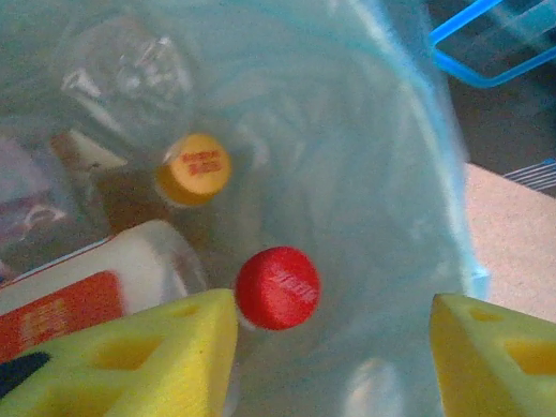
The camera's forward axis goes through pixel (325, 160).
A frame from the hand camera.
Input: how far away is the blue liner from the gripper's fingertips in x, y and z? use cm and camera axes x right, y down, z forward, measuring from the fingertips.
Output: (0.7, -5.7, 5.7)
